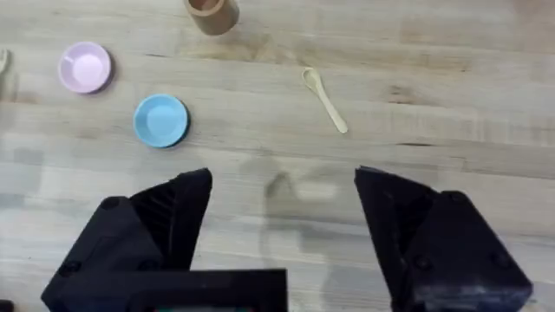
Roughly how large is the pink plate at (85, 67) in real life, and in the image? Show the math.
Actual size ~ 8.4 cm
Edges: (62, 56), (110, 80)
Apparent size = sqrt((110 - 62)**2 + (80 - 56)**2) = 54 px
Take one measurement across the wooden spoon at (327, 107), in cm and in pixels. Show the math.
Actual size ~ 10.9 cm
Edges: (306, 68), (341, 132)
Apparent size = sqrt((341 - 306)**2 + (132 - 68)**2) = 73 px
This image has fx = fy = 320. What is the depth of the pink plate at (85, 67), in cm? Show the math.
Distance from the camera = focal length * actual size / apparent size = 320 * 8.4 / 54 = 49.8 cm
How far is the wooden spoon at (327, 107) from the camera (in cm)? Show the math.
Distance from the camera = focal length * actual size / apparent size = 320 * 10.9 / 73 = 47.8 cm
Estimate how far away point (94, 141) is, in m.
0.472
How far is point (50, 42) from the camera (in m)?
0.490
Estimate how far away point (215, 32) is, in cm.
47.3
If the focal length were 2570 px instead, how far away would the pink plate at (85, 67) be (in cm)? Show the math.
Distance from the camera = focal length * actual size / apparent size = 2570 * 8.4 / 54 = 399.8 cm
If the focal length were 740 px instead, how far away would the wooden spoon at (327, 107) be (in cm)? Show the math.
Distance from the camera = focal length * actual size / apparent size = 740 * 10.9 / 73 = 110.5 cm
